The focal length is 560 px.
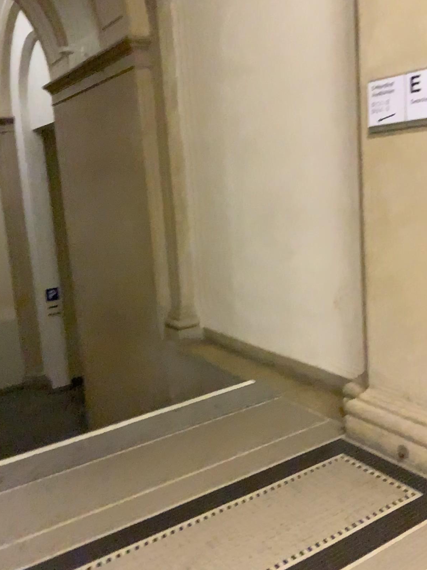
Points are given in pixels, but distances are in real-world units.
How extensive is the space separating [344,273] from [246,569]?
6.07ft

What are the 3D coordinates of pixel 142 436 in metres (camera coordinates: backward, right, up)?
(-3.24, -0.40, -0.85)

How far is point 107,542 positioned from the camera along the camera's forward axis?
90.5 inches

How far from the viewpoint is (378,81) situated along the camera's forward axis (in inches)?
102

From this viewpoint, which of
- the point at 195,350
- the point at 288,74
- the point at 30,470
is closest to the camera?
the point at 30,470

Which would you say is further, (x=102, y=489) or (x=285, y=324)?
(x=285, y=324)

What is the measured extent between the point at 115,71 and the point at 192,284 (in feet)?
6.33

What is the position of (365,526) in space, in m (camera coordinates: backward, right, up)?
(-2.32, 0.61, -0.97)

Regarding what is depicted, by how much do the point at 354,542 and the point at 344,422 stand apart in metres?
0.91

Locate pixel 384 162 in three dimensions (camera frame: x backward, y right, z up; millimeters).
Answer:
(-2673, 814, 587)

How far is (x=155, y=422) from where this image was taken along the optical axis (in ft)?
11.1

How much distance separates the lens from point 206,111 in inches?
173

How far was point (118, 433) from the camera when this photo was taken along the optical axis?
3273mm

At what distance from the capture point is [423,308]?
2.63 m

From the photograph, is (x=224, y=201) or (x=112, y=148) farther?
(x=112, y=148)

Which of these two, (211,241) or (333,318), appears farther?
(211,241)

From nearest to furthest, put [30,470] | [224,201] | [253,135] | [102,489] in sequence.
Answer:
1. [102,489]
2. [30,470]
3. [253,135]
4. [224,201]

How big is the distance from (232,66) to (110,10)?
141 cm

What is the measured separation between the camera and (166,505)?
2.53 meters

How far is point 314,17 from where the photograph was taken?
10.8 feet

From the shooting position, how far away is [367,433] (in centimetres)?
294

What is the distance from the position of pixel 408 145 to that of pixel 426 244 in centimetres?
46

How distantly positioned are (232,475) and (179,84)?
322 centimetres
